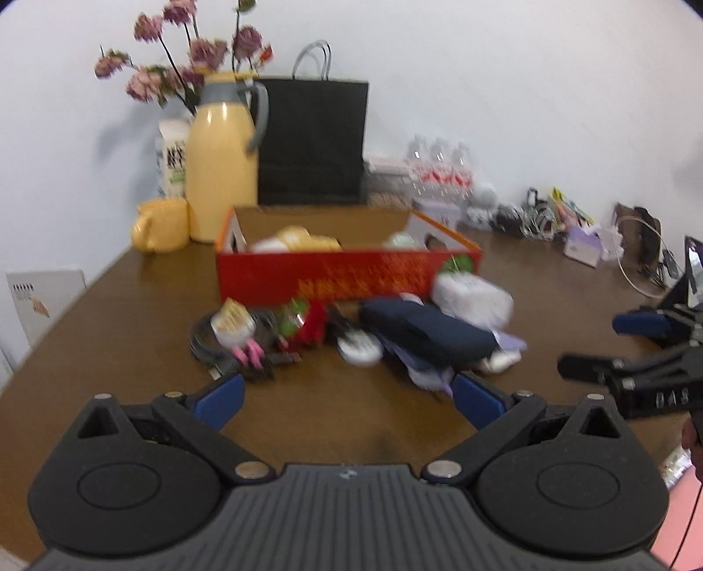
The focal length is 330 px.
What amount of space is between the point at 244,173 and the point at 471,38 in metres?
0.727

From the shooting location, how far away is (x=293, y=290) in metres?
0.359

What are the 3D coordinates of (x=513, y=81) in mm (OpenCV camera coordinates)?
(483, -621, 724)

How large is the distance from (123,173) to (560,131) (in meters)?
1.311

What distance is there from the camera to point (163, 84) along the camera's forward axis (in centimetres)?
48.1

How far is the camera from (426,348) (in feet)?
0.790

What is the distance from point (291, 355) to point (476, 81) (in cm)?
87.1

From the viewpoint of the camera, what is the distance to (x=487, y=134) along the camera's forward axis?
2.604 feet

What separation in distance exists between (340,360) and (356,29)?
0.787m

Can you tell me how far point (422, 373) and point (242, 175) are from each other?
0.455 metres

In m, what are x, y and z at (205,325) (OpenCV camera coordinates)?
(-0.145, 0.033, 0.309)

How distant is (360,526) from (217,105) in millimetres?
603

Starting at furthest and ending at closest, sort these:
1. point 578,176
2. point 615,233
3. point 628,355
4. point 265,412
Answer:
point 578,176 > point 615,233 > point 628,355 > point 265,412

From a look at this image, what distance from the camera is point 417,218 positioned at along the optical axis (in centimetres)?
57.3

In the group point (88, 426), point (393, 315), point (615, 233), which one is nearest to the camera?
point (88, 426)

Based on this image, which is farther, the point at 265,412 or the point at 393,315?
the point at 393,315

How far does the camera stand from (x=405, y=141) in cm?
77.8

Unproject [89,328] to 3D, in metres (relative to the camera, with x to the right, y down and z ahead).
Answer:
(-0.300, 0.040, 0.290)

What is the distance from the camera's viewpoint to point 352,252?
1.161 ft

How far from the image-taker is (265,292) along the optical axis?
35.1 centimetres

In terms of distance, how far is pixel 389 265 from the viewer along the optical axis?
1.231 ft

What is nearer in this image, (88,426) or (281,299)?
(88,426)

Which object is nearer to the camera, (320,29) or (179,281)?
(179,281)
